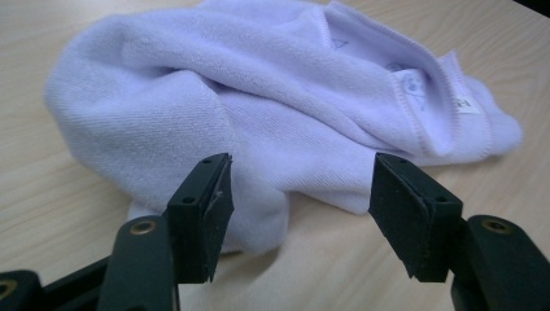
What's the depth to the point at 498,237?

The point at 498,237 sits about 6.2 cm away.

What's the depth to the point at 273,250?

The point at 273,250 sits about 14.9 cm away.

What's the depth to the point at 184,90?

The point at 184,90 sits about 13.0 cm away.

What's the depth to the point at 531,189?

The point at 531,189 sits about 20.5 cm away.

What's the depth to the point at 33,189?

The point at 33,189 sits about 14.7 cm away.

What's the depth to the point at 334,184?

The point at 334,184 sits about 15.2 cm away.

